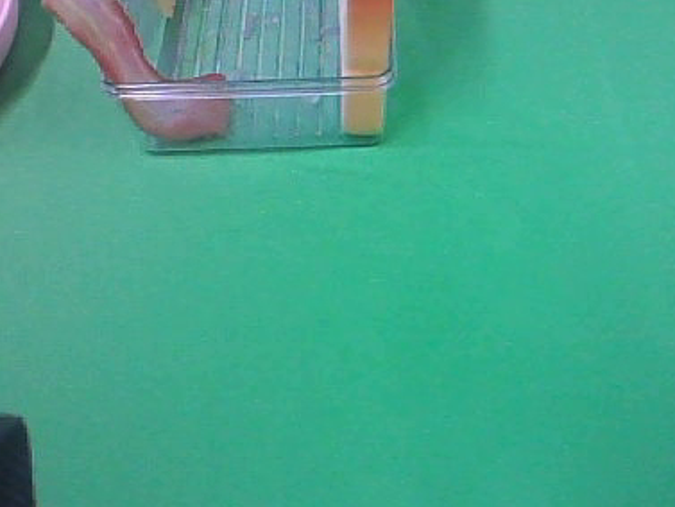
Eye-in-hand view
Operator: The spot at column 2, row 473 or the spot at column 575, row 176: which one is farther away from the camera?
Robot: the spot at column 575, row 176
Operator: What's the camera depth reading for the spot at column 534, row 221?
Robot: 38.9 cm
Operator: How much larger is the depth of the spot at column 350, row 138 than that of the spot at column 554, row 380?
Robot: 7.7 cm
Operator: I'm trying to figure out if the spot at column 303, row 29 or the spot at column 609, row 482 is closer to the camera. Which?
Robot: the spot at column 609, row 482
